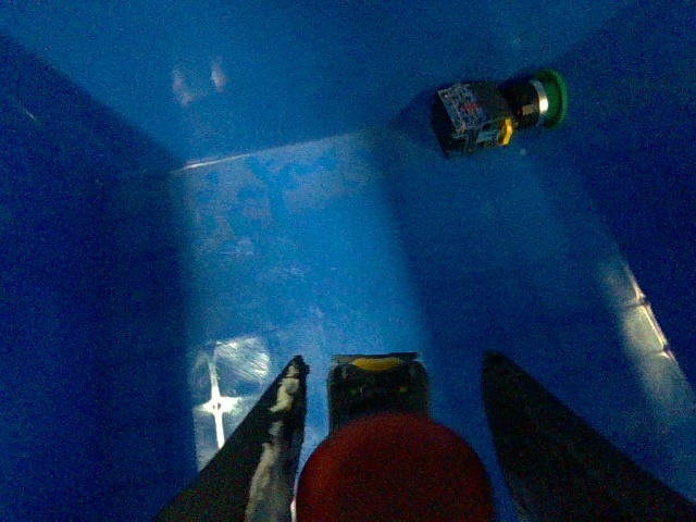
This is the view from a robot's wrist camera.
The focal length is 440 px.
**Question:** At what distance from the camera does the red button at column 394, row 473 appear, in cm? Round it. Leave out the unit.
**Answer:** 7

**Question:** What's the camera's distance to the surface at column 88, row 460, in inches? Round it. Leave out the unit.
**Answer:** 8

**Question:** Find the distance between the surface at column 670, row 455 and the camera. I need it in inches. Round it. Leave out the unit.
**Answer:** 9

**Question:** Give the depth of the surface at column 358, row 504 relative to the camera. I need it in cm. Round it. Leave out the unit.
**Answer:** 7

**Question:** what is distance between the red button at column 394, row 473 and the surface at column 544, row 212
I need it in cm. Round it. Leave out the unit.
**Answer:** 25

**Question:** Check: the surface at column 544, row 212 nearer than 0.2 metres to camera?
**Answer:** no

